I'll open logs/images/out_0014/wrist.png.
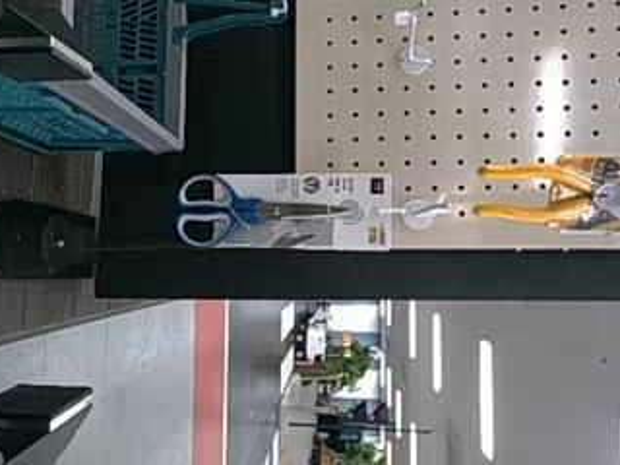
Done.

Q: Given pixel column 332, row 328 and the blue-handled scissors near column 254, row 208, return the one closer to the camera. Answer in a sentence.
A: Out of pixel column 332, row 328 and the blue-handled scissors near column 254, row 208, closest to the camera is the blue-handled scissors near column 254, row 208.
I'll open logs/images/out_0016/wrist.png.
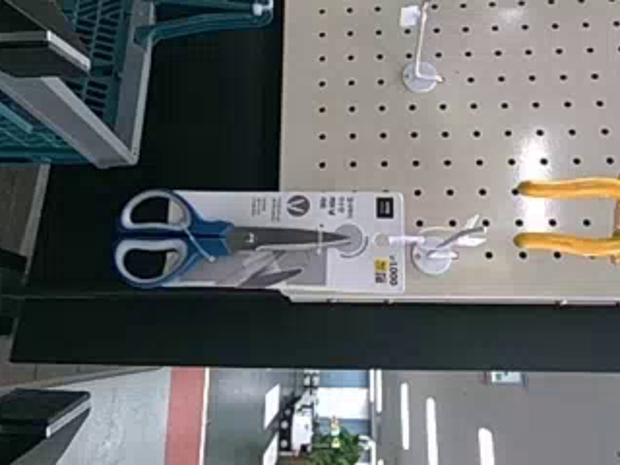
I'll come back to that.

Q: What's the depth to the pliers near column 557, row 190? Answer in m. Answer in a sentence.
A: The distance from the camera to the pliers near column 557, row 190 is 0.29 m.
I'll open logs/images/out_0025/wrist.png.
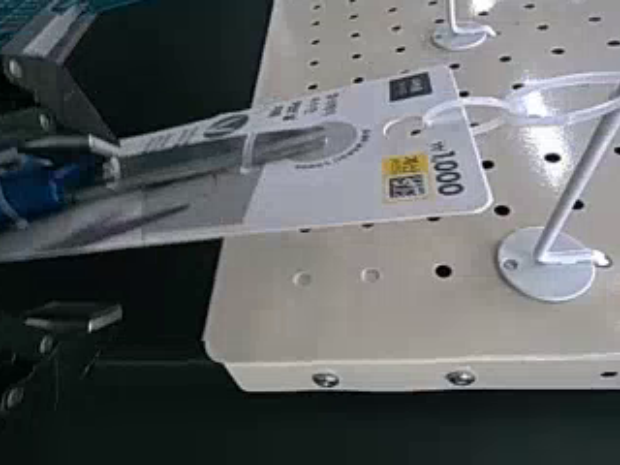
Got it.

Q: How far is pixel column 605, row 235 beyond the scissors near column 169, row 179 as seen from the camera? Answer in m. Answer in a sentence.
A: Along the optical axis, pixel column 605, row 235 is offset behind the scissors near column 169, row 179 by 0.05 m.
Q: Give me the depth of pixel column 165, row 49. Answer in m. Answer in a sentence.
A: Pixel column 165, row 49 appears at a camera distance of 0.38 m.
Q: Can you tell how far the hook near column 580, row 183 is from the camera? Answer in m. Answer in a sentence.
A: The camera sees the hook near column 580, row 183 at a depth of 0.13 m.
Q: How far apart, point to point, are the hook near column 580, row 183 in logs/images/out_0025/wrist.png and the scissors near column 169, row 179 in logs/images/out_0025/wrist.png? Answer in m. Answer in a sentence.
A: From the hook near column 580, row 183 in logs/images/out_0025/wrist.png to the scissors near column 169, row 179 in logs/images/out_0025/wrist.png it is 0.12 m.
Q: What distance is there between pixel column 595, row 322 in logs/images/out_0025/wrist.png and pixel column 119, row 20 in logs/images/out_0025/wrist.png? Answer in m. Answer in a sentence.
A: The distance of pixel column 595, row 322 in logs/images/out_0025/wrist.png from pixel column 119, row 20 in logs/images/out_0025/wrist.png is about 0.49 m.
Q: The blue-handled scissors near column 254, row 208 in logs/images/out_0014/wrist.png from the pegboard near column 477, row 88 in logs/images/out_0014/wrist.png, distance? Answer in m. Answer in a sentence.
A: The blue-handled scissors near column 254, row 208 in logs/images/out_0014/wrist.png and the pegboard near column 477, row 88 in logs/images/out_0014/wrist.png are 0.29 m apart.
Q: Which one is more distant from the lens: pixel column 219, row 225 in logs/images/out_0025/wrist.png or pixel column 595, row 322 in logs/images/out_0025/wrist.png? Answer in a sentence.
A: Ranking pixel column 219, row 225 in logs/images/out_0025/wrist.png and pixel column 595, row 322 in logs/images/out_0025/wrist.png by depth, the farther comes out as pixel column 595, row 322 in logs/images/out_0025/wrist.png.
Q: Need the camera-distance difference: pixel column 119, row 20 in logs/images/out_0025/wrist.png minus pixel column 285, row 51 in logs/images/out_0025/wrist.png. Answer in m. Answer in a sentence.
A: The additional distance from the camera to pixel column 119, row 20 in logs/images/out_0025/wrist.png, beyond pixel column 285, row 51 in logs/images/out_0025/wrist.png, is 0.13 m.
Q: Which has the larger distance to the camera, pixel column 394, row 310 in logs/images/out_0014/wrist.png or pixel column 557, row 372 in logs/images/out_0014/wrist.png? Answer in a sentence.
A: Ranking pixel column 394, row 310 in logs/images/out_0014/wrist.png and pixel column 557, row 372 in logs/images/out_0014/wrist.png by depth, the farther comes out as pixel column 394, row 310 in logs/images/out_0014/wrist.png.
